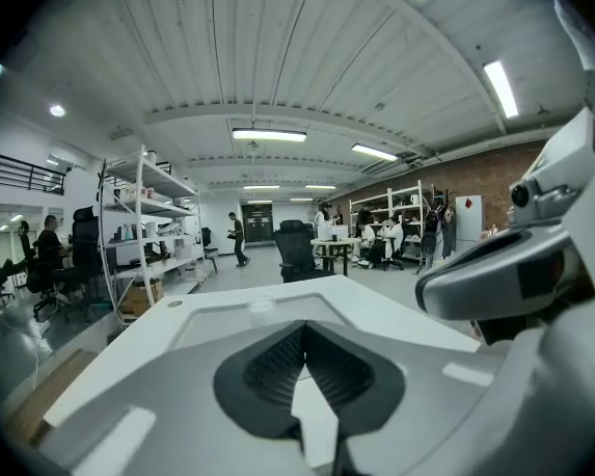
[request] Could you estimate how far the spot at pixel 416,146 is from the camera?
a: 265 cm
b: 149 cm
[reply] a: 265 cm
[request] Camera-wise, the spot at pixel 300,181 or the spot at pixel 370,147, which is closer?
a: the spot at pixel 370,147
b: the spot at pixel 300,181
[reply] a: the spot at pixel 370,147
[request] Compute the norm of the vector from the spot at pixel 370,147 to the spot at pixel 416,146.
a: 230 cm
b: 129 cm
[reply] b: 129 cm
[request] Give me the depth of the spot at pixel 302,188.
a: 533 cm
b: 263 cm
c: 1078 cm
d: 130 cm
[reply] a: 533 cm
